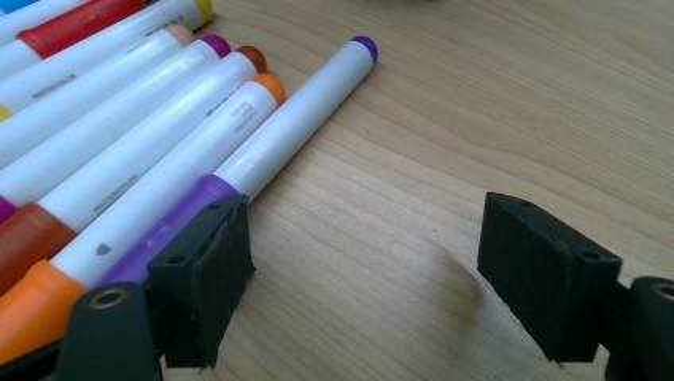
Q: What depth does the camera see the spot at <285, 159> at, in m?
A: approx. 0.118 metres
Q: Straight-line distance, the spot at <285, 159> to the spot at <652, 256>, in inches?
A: approx. 5.1 inches
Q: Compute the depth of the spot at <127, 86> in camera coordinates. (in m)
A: approx. 0.119 metres
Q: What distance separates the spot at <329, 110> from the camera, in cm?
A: approx. 13.1 centimetres
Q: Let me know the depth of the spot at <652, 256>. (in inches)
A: approx. 4.6 inches
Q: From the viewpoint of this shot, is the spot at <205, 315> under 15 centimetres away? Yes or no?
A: yes
